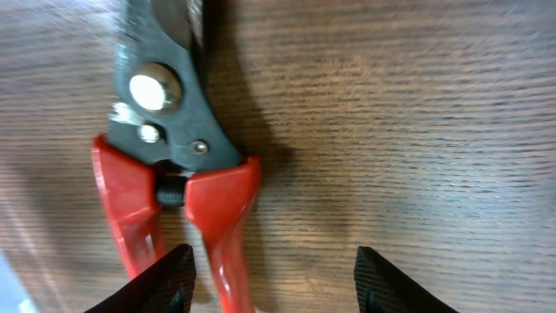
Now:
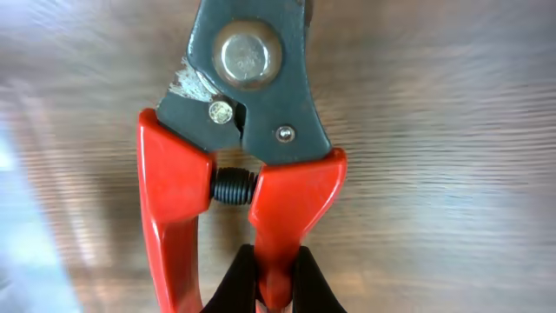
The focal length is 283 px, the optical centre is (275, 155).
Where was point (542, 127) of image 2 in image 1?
[510, 123]
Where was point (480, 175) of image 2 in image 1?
[436, 179]
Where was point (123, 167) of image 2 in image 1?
[42, 159]
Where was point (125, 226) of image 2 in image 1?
[57, 220]
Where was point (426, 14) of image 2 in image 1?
out of view
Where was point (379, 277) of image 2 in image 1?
[327, 285]
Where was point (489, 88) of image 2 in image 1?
[440, 74]
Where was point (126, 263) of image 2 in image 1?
[66, 257]
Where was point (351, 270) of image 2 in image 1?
[296, 277]
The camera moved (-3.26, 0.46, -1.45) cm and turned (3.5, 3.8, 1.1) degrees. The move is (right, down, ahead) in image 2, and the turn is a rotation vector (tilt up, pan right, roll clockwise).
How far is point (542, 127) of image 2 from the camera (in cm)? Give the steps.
In image 1: (510, 123)
Lens distortion: small
Corrected for the turn = (510, 123) rotated by (-3.5, -3.8, -1.1) degrees = (478, 137)
Disparity in x = 478 - 542 = -64 px
Pixels from centre = 478 - 275 = 203 px
Depth = (focal length × move right - pixels from centre × move ahead) / disparity = (283 × (-3.26) - 203 × (-1.45)) / (-64) = (-922.58 - (-294.35)) / (-64) = -628.23 / (-64) = 9.8 cm
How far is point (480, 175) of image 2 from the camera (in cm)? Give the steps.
In image 1: (436, 179)
Lens distortion: small
Corrected for the turn = (436, 179) rotated by (-3.5, -3.8, -1.1) degrees = (414, 193)
Disparity in x = 414 - 480 = -66 px
Pixels from centre = 414 - 275 = 139 px
Depth = (focal length × move right - pixels from centre × move ahead) / disparity = (283 × (-3.26) - 139 × (-1.45)) / (-66) = (-922.58 - (-201.55)) / (-66) = -721.03 / (-66) = 10.9 cm
